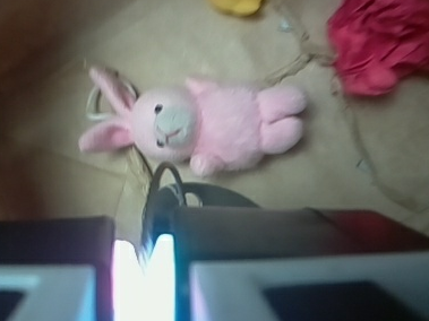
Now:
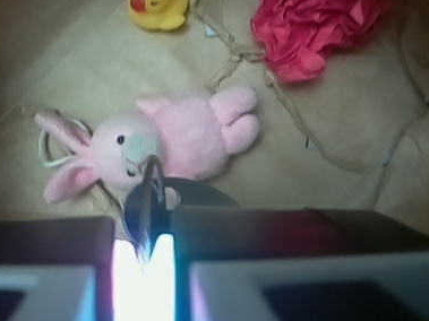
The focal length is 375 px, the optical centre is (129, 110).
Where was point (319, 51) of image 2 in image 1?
[393, 67]
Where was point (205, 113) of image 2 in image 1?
[248, 105]
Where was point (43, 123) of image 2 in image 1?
[96, 79]
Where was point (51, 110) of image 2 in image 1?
[111, 70]
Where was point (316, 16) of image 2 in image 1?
[397, 28]
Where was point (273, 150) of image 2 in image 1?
[320, 161]
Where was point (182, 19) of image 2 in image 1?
[257, 6]
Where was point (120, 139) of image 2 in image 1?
[158, 108]
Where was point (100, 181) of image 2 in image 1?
[134, 145]
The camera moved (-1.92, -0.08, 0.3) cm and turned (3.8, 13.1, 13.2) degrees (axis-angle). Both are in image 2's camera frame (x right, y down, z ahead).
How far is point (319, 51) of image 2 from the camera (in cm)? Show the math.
Match in image 1: (393, 67)
Lens distortion: too large to triangulate
Depth ≈ 16.5 cm
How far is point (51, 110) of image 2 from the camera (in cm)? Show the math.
Match in image 1: (111, 70)
Lens distortion: small
Corrected for the turn = (111, 70) rotated by (-3.8, -13.1, -13.2) degrees = (17, 109)
Shift in x = 17 - 51 = -34 px
Pixels from centre = 17 - 129 = -112 px
Depth = (focal length × move right - pixels from centre × move ahead) / shift = (375 × (-1.92) - (-112) × 0.3) / (-34) = (-720 - (-33.6)) / (-34) = -686.4 / (-34) = 20.2 cm
